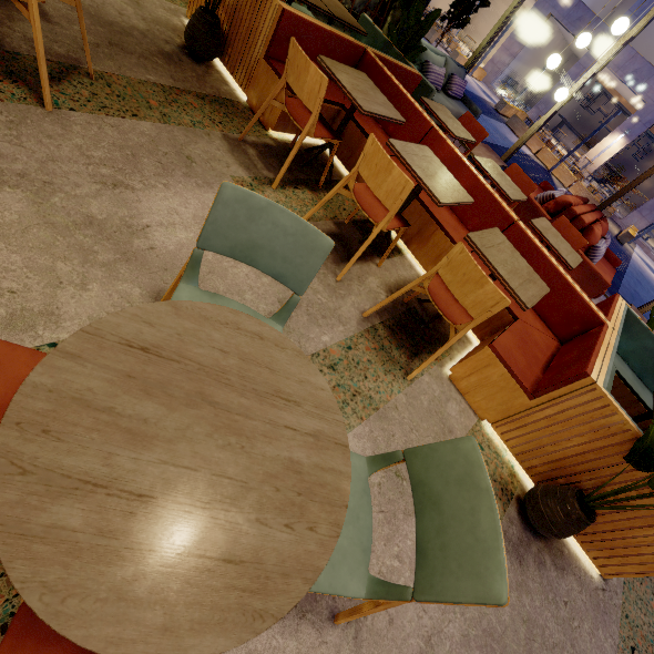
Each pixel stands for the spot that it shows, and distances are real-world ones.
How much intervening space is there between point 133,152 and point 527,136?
768cm

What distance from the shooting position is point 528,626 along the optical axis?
193 centimetres

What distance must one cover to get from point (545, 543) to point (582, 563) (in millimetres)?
371

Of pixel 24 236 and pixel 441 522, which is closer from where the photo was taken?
pixel 441 522

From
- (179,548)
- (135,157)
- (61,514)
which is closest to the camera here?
(61,514)

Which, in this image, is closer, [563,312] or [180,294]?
[180,294]

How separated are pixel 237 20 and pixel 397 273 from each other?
2.70 meters

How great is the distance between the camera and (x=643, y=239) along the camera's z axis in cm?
1988

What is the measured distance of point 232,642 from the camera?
0.63 m

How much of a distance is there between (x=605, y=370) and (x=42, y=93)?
12.8 feet

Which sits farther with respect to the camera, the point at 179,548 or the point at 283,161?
the point at 283,161

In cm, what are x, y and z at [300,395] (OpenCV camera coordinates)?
(-7, 19, 99)

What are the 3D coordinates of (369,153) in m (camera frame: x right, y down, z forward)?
(0.27, -1.11, 2.29)

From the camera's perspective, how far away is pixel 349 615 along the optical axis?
132 cm

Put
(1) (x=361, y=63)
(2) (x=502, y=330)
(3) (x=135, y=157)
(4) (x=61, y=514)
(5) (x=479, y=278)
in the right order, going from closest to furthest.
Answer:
(4) (x=61, y=514) → (5) (x=479, y=278) → (3) (x=135, y=157) → (2) (x=502, y=330) → (1) (x=361, y=63)

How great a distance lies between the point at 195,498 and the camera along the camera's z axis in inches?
28.2

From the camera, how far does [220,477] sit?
0.76 metres

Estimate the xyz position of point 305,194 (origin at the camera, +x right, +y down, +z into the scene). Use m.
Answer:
(-0.19, -1.15, 3.09)

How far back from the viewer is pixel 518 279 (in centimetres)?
248

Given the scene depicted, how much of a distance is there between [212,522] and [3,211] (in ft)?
5.86

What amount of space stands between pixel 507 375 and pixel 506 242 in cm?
105

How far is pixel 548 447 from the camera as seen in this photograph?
2.44 meters

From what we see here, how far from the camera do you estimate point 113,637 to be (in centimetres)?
55
